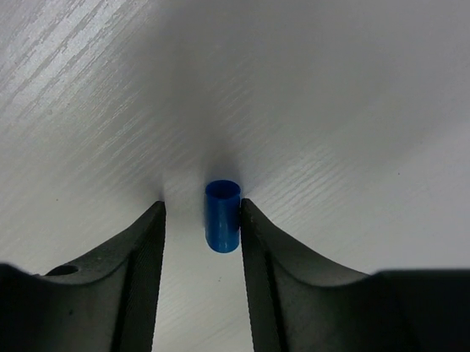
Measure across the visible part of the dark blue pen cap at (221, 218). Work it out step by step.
Real size ≈ 3.4 cm
Endpoints: (221, 252), (223, 180)
Size in pixels = √((223 − 221)² + (252 − 180)²) = 72 px
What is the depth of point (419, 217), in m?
0.17
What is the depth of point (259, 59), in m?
0.12
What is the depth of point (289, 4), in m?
0.11
